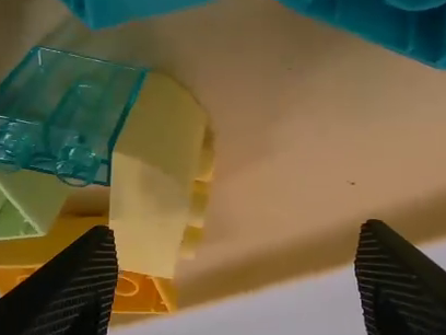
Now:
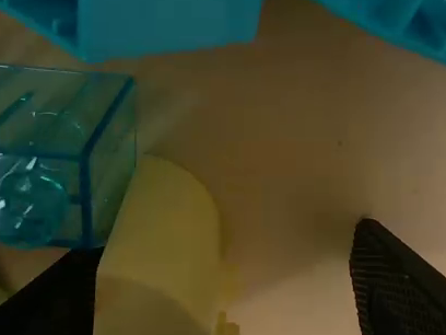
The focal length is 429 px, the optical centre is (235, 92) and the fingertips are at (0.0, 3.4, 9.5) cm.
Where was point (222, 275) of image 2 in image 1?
[203, 159]
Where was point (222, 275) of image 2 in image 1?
[203, 159]
